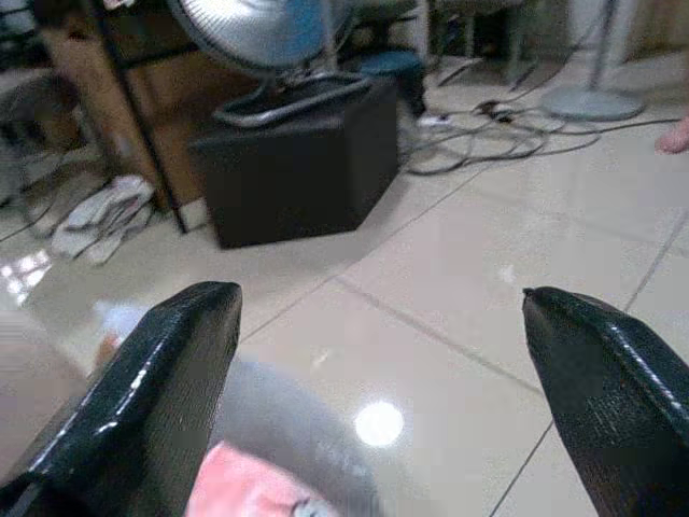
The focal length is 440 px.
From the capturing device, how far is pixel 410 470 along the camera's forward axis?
0.646 meters

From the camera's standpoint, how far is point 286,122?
0.966 m

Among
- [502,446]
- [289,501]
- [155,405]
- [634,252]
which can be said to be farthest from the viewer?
[634,252]

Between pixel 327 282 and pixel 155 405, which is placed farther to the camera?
pixel 327 282

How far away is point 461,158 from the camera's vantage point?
137.8 centimetres

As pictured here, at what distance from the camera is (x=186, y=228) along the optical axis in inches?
47.58

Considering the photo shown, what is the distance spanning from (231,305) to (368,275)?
0.889 metres

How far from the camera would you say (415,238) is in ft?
3.513

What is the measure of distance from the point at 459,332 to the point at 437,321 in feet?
0.156

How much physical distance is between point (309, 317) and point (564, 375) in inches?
32.76

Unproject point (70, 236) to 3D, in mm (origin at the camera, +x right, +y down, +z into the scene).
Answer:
(-764, -64, 1201)

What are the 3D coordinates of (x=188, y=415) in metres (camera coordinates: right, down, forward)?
(-0.027, 0.026, 0.074)

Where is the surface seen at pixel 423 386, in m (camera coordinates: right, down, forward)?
(0.131, 0.219, 0.759)

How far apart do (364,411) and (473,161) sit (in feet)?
3.022

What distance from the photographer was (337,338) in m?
0.856

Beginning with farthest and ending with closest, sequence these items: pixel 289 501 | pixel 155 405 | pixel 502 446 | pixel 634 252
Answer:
pixel 634 252, pixel 502 446, pixel 289 501, pixel 155 405

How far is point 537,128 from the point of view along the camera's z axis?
149.9 centimetres

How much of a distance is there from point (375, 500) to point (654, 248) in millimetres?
813

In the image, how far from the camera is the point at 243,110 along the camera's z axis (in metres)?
1.032

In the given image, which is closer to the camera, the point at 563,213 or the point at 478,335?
the point at 478,335

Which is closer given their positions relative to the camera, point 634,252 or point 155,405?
point 155,405

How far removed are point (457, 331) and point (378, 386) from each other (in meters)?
0.192

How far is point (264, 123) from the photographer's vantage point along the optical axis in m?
0.950
